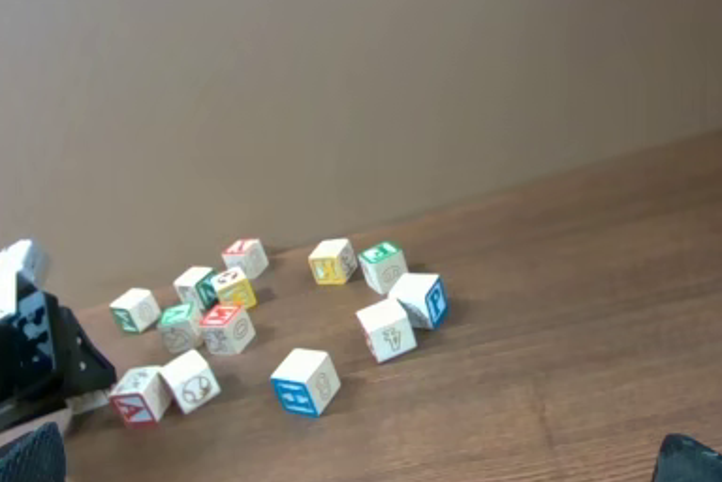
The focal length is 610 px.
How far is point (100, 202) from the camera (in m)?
0.62
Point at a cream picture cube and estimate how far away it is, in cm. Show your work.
Pixel: (384, 317)
Opposite edges: (377, 303), (398, 355)
Span in pixels = sqrt((398 - 377)^2 + (355 - 303)^2) = 56 px
Actual span: about 3.9 cm
Depth = focal length * actual span / span in pixels = 610 * 3.9 / 56 = 42.5 cm
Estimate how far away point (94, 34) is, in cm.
55.0
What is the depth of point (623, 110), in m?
0.59
